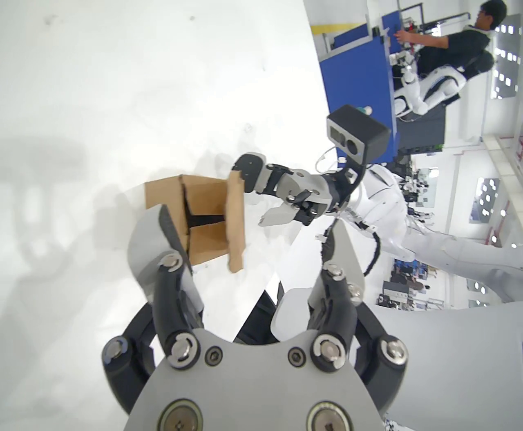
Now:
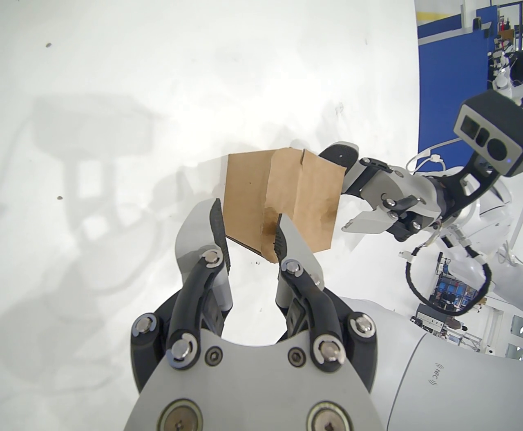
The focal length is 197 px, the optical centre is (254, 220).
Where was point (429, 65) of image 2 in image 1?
[339, 74]
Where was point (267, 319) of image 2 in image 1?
[218, 318]
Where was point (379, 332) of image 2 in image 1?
hidden
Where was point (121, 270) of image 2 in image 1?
[61, 295]
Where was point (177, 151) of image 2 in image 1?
[98, 185]
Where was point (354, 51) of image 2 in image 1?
[254, 79]
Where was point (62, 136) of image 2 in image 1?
out of view
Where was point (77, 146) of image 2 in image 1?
[7, 196]
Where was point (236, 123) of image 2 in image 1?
[150, 154]
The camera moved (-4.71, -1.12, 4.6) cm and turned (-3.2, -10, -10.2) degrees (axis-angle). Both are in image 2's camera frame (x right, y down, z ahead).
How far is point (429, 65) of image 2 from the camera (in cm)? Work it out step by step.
Same point in image 1: (339, 74)
Lens distortion: too large to triangulate
Depth by eye ≈ 77.3 cm
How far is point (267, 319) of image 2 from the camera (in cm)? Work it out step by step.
Same point in image 1: (218, 318)
Lens distortion: small
With the camera's turn undone = (218, 318) rotated by (3.2, 10, 10.2) degrees = (238, 298)
Shift in x = 238 − 267 = -29 px
Pixels from centre = 238 − 254 = -16 px
Depth = (focal length × move right − pixels from centre × move ahead) ÷ shift = (197 × (-4.71) − (-16) × 4.6) ÷ (-29) = (-927.87 − (-73.6)) ÷ (-29) = -854.27 ÷ (-29) = 29.5 cm
